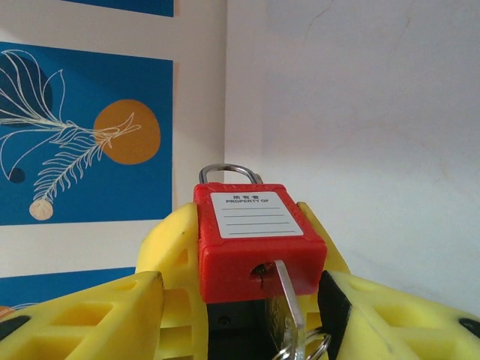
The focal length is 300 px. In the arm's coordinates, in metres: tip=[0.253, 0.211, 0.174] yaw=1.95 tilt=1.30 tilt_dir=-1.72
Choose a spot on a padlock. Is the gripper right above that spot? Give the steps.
Padlock: at (252, 226)
Spot straight below the gripper: (242, 285)
Gap right in the picture ≈ 0.002 m
Gap up in the picture ≈ 0.019 m
Picture right, in the arm's axes = (cos(yaw), sin(yaw)) = (cos(1.95), sin(1.95)) = (-0.370, 0.929)
Picture up, in the arm's axes = (-sin(yaw), cos(yaw)) = (-0.929, -0.370)
Move = gap right · picture right + gap up · picture up = 0.002 · (-0.370, 0.929) + 0.019 · (-0.929, -0.370) = (-0.018, -0.005) m
New position = tip + move = (0.253, 0.211) + (-0.018, -0.005) = (0.235, 0.206) m
Length of the move = √((-0.018)² + (-0.005)²) = 0.019 m
Lined up (within 0.02 m)? 0.019 < 0.02, so yes
